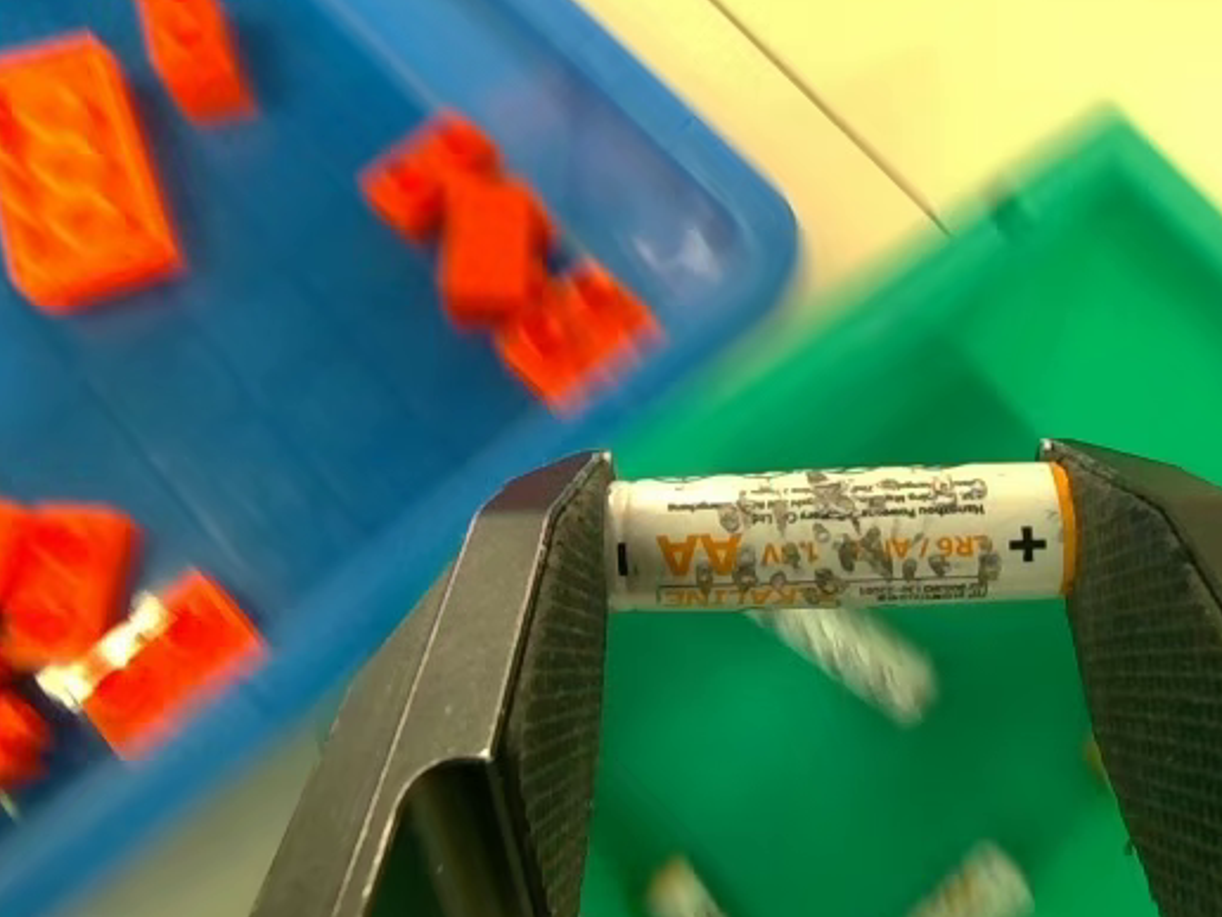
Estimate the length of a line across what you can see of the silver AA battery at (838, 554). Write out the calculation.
True span ≈ 1.4 cm
Opposite edges: (836, 471), (840, 606)
Apparent span = sqrt((840 - 836)^2 + (606 - 471)^2) = 135 px
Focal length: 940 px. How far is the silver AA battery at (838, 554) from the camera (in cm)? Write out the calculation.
Depth = focal length * true span / apparent span = 940 * 1.4 / 135 = 9.7 cm
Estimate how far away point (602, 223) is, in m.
0.23
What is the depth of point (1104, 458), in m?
0.09
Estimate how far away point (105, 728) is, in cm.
17.5
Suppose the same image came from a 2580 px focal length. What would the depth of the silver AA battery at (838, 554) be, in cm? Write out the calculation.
Depth = focal length * true span / apparent span = 2580 * 1.4 / 135 = 26.8 cm
